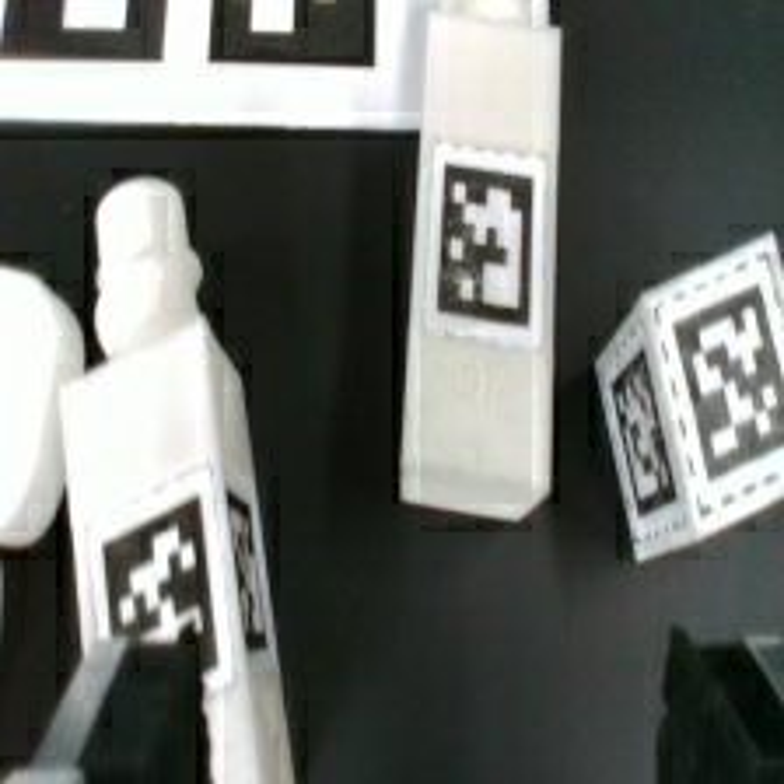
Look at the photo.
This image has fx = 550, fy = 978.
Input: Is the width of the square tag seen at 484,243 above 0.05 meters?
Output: no
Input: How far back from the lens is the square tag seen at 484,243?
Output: Around 12.0 centimeters.
